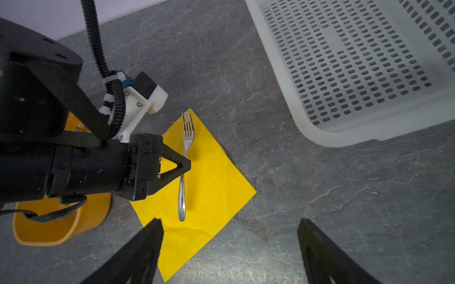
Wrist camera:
(1) State whether the yellow paper napkin @ <218, 189> appears left or right of the gripper.
Solution: left
(2) What is the distance between the camera and the yellow paper napkin @ <218, 189>?
Solution: ~27.1 cm
(3) Must the end effector translate rightward to align with the silver fork @ <188, 126>? Answer yes or no.
Solution: no
